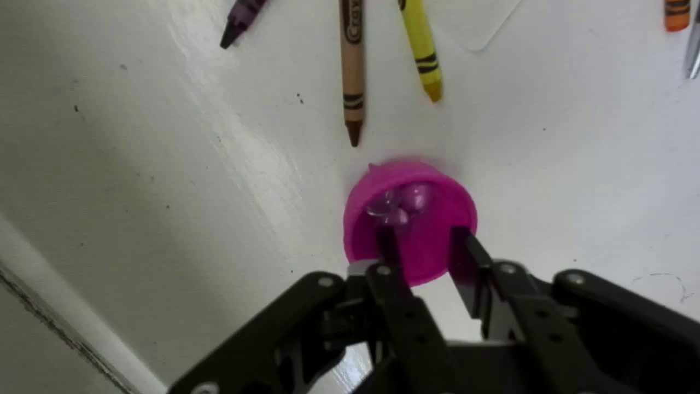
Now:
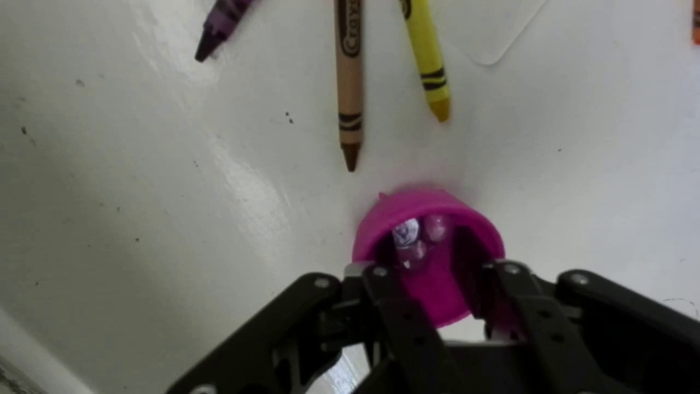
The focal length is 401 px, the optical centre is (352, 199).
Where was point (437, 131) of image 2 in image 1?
[431, 110]
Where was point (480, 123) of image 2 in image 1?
[470, 104]
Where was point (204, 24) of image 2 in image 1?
[228, 16]
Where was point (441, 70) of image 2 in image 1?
[433, 55]
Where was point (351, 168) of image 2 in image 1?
[354, 144]
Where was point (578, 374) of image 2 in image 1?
on the gripper
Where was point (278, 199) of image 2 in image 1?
[290, 171]
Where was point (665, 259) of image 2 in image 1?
[648, 234]
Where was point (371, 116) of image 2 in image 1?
[372, 97]
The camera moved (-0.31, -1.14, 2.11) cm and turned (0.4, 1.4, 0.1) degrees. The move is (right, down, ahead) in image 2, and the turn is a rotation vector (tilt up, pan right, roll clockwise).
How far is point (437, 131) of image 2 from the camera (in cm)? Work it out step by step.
Match in image 1: (431, 110)
Lens distortion: small
Corrected for the turn = (431, 110) rotated by (-0.4, -1.4, -0.1) degrees = (421, 113)
Parallax in y = 113 − 131 = -18 px
Pixels from centre = 113 − 199 = -86 px
Depth = (focal length × move down − pixels from centre × move ahead) / parallax = (401 × (-1.14) − (-86) × 2.11) / (-18) = (-457.14 − (-181.46)) / (-18) = -275.68 / (-18) = 15.3 cm
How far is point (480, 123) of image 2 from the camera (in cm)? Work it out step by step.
Match in image 1: (470, 104)
Lens distortion: small
Corrected for the turn = (470, 104) rotated by (-0.4, -1.4, -0.1) degrees = (459, 107)
Parallax in x = 459 − 480 = -21 px
Pixels from centre = 459 − 352 = 107 px
Depth = (focal length × move right − pixels from centre × move ahead) / parallax = (401 × (-0.31) − 107 × 2.11) / (-21) = (-124.31 − 225.77) / (-21) = -350.08 / (-21) = 16.7 cm
